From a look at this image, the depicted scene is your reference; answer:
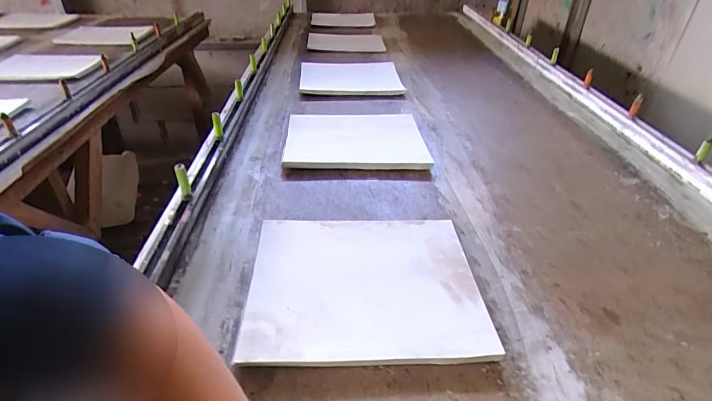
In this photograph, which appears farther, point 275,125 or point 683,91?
point 683,91

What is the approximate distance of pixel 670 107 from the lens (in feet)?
4.277

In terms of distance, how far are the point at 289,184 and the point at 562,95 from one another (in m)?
0.822

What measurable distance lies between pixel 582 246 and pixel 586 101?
1.931ft

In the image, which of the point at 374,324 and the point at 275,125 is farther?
the point at 275,125

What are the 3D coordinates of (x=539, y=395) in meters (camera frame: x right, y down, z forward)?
(0.176, 0.187, 0.379)

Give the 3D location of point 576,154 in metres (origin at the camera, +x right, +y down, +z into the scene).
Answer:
(0.435, -0.091, 0.778)

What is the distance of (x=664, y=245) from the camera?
576 mm

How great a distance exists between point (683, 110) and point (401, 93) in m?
0.975

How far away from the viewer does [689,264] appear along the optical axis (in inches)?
21.49

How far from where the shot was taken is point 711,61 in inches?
46.49

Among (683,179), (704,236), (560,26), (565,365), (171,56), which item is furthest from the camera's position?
(560,26)

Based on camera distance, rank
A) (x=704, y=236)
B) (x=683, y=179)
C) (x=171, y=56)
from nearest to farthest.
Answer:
(x=704, y=236)
(x=683, y=179)
(x=171, y=56)

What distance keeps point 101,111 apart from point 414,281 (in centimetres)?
93.7

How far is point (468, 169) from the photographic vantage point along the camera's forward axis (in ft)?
2.368

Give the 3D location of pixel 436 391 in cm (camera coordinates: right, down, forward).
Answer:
(7.7, 18.3, 37.7)

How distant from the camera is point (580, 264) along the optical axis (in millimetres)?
534

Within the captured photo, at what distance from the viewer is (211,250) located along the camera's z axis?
1.744 ft

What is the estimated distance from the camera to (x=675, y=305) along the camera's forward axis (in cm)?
47.8

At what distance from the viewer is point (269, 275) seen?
48.4 cm

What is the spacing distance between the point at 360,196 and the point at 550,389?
1.219 feet

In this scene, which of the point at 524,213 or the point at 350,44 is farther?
the point at 350,44

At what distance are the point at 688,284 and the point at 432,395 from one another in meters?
0.392
